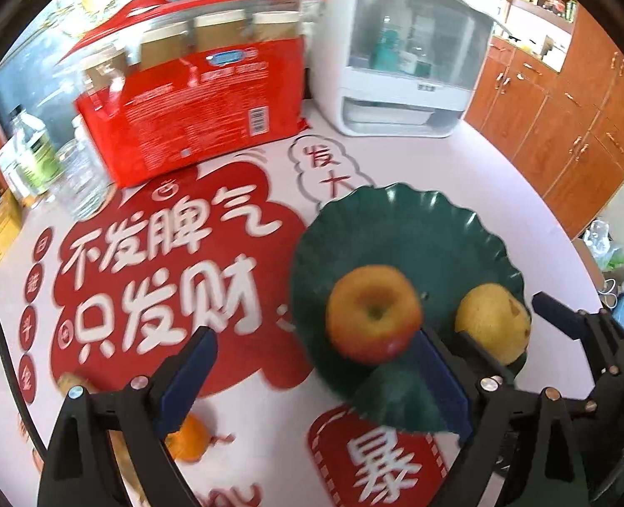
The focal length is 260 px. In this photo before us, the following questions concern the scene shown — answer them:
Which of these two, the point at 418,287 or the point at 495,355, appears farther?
the point at 418,287

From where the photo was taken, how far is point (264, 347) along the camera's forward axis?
19.0 centimetres

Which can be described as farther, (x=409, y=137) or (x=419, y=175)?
(x=409, y=137)

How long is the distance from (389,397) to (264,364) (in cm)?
9.8

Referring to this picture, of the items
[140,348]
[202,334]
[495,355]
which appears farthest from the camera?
[140,348]

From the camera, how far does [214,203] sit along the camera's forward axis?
0.881 ft

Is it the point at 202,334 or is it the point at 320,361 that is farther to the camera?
the point at 320,361

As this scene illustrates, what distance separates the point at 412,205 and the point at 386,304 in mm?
145

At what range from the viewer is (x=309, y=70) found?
0.344 m

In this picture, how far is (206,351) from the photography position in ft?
0.322

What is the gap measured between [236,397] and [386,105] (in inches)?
15.27

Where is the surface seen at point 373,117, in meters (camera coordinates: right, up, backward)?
(0.092, 0.204, -0.339)

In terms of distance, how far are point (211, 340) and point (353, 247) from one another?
0.157 metres

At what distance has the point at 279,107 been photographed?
29.1 centimetres

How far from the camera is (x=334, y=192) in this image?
0.286 meters

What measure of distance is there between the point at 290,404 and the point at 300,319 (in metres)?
0.066

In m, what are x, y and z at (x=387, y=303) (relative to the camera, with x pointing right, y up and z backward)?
(0.047, -0.031, -0.154)

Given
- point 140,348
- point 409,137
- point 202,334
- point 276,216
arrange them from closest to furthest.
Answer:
1. point 202,334
2. point 140,348
3. point 276,216
4. point 409,137

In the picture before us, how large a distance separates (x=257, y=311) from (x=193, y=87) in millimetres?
242

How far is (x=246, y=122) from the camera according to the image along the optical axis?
285mm

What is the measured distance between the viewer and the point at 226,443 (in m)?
0.145

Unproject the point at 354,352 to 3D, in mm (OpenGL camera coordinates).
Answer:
(28, -65, -157)

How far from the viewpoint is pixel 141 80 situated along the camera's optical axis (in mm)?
173
